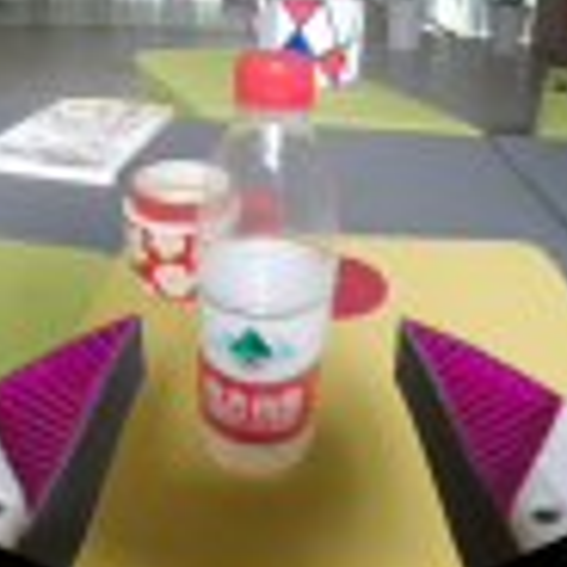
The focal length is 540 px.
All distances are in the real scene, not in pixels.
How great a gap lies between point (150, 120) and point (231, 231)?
75.0 cm

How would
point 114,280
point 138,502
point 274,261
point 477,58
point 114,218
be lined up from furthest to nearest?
point 477,58 → point 114,218 → point 114,280 → point 138,502 → point 274,261

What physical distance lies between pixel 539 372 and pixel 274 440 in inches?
8.73

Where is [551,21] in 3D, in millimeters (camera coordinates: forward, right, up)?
(4070, 2510, 2218)

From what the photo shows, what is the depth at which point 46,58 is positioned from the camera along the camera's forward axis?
10.230 ft

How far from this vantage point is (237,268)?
8.89 inches

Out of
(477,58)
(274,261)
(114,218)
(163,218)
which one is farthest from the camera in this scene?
(477,58)

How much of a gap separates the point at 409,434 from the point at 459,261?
23.0 centimetres

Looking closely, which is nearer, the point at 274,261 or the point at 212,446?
the point at 274,261

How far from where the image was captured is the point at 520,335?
0.420 metres

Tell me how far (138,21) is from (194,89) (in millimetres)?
3938

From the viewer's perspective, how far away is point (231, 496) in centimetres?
29.2

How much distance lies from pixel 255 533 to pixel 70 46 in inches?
156.28

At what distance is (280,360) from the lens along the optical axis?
0.818ft

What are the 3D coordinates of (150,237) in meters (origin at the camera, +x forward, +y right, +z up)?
(0.393, -0.098, 0.032)

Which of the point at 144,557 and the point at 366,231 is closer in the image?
the point at 144,557

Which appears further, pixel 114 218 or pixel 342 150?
pixel 342 150

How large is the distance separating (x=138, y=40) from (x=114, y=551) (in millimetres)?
4127

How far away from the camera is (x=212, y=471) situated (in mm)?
306

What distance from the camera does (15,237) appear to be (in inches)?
22.18

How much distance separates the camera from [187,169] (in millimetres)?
439

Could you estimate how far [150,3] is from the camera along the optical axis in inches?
215.20

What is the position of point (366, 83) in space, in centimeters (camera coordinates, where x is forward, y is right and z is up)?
(124.5, 20.8, 48.2)
